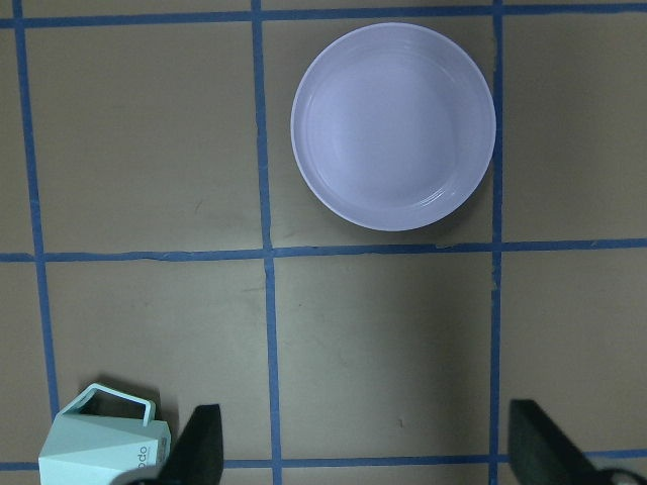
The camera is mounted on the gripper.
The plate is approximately 203 mm in width.
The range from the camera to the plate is 479 mm.
